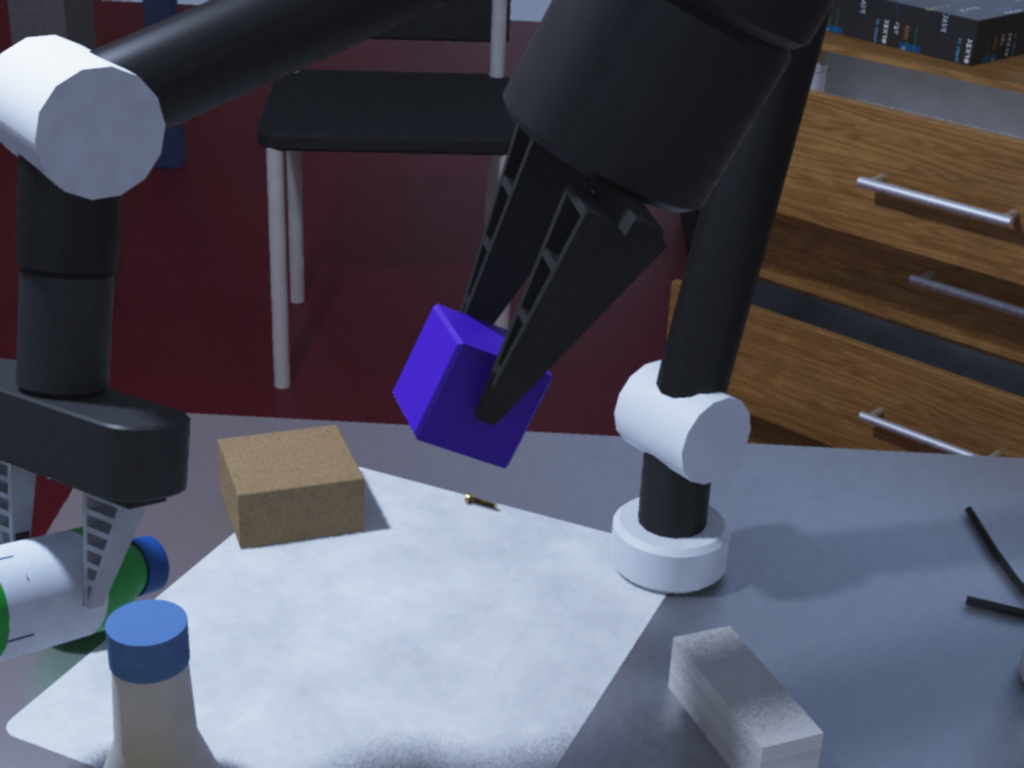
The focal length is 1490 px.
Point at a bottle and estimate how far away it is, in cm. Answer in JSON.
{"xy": [58, 589], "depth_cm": 70.5}
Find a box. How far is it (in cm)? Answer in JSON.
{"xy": [291, 486], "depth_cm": 101.6}
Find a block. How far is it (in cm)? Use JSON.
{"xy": [741, 703], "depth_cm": 83.5}
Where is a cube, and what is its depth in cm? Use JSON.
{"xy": [458, 387], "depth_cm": 44.4}
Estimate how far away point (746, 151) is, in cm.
90.1
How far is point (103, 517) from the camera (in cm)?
69.5
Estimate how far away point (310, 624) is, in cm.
94.7
